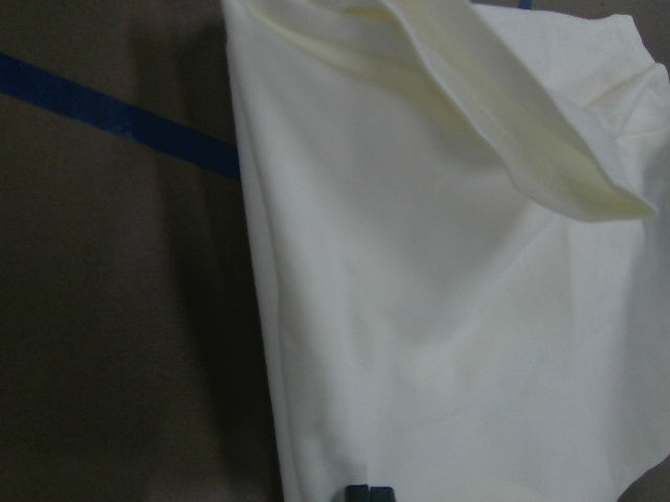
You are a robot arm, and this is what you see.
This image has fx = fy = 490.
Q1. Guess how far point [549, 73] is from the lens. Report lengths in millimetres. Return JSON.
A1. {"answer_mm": 255}

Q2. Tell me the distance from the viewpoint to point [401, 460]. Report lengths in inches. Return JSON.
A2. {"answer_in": 6.8}

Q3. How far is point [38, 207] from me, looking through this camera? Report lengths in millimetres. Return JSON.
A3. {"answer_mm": 123}

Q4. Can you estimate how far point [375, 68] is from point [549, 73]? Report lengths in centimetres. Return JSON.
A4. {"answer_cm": 12.3}

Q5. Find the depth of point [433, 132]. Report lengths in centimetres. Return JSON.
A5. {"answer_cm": 19.4}

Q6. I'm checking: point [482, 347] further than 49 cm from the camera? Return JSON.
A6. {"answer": false}

